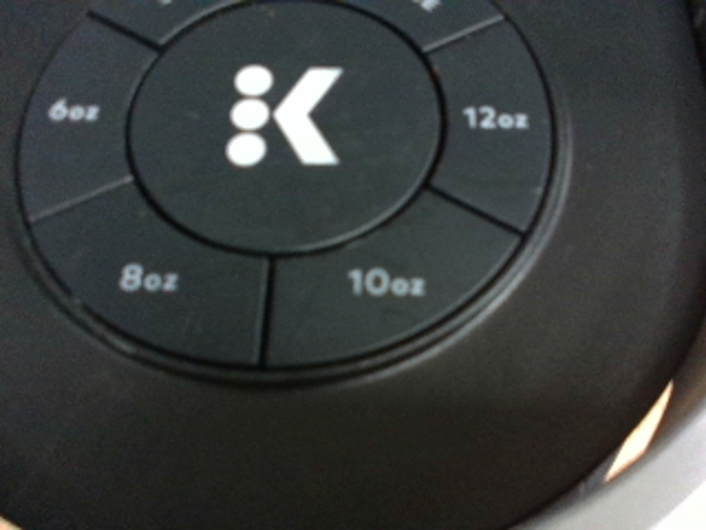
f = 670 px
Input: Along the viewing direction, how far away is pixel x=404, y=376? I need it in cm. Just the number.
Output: 7.5
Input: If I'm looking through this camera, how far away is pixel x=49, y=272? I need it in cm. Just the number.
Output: 8.0
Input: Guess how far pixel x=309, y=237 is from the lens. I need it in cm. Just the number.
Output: 8.1
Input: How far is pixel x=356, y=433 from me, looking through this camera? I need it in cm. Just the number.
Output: 7.3
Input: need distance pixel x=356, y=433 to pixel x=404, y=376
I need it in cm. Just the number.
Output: 0.8
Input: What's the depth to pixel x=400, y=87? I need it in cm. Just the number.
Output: 8.8
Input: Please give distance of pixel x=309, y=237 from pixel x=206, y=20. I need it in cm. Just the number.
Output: 3.6
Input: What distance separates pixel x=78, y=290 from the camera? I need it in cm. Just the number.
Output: 7.9
